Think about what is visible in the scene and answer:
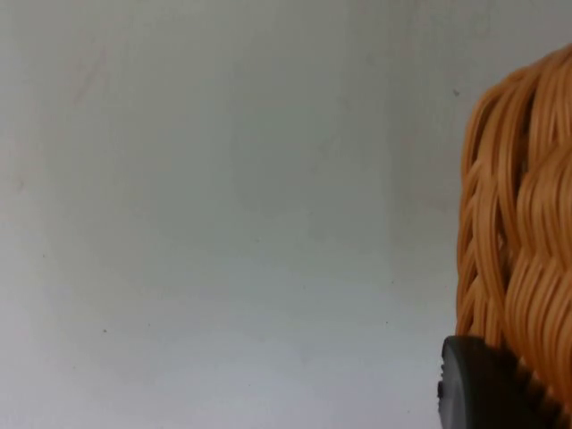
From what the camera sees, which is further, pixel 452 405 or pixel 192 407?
pixel 192 407

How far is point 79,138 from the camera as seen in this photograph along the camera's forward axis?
0.235 metres

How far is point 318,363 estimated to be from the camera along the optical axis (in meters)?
0.288

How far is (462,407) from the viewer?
0.112m

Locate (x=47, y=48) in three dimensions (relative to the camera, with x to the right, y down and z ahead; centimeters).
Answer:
(-9.9, -7.2, 22.8)

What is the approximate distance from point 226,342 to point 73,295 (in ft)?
0.243

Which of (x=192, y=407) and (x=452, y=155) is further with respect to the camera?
(x=452, y=155)

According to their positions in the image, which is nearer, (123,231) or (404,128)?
(123,231)

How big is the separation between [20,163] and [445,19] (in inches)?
8.78

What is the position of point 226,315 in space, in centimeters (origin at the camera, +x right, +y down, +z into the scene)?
(-3.1, 4.5, 26.6)

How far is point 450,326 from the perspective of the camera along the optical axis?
31.8 cm

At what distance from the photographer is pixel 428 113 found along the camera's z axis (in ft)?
0.982

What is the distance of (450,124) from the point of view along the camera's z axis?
1.003ft

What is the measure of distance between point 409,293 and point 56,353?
0.181m

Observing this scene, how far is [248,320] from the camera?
0.271 m

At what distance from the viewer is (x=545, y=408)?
11.1cm

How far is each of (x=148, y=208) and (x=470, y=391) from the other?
17.2cm
